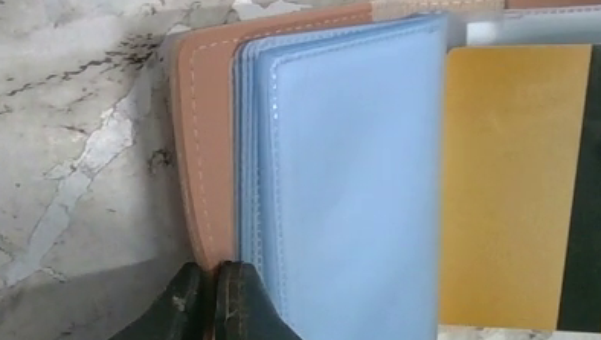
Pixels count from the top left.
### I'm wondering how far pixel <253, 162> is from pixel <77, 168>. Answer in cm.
The distance is about 3.7 cm.

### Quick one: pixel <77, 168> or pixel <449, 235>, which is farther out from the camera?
Pixel <449, 235> is more distant.

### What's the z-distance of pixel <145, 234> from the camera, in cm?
Depth: 14.3 cm.

